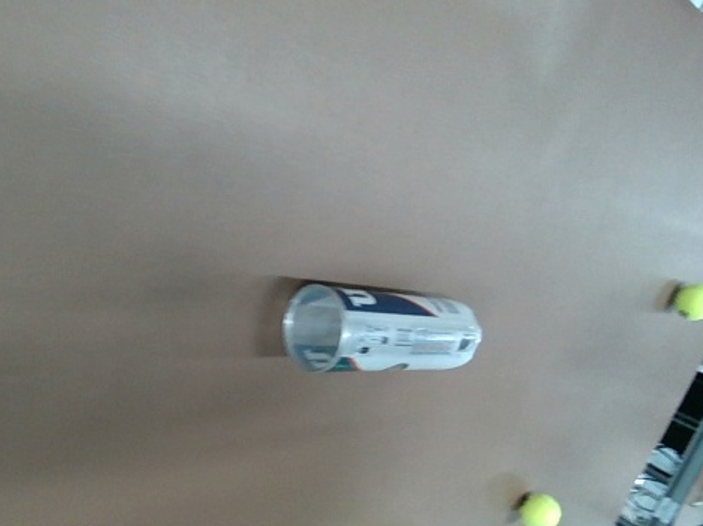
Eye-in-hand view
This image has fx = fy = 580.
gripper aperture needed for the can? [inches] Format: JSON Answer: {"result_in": 2.7}
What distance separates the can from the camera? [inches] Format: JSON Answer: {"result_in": 19.3}
